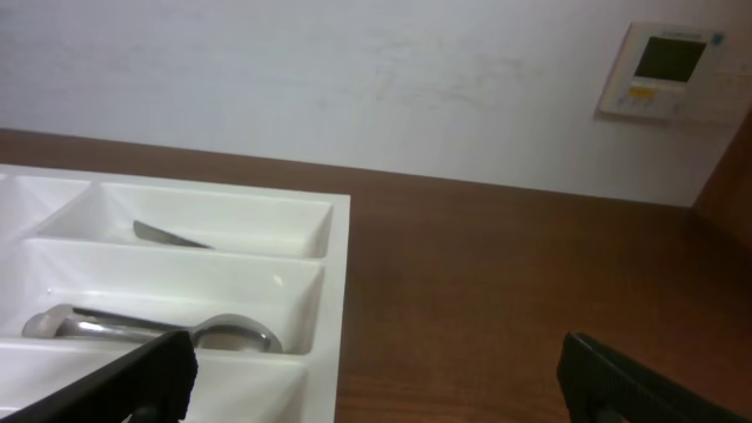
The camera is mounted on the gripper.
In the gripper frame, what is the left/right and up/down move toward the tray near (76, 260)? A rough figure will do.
Left 10 in, then down 4 in.
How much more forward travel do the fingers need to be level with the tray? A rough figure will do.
Roughly 8 in.
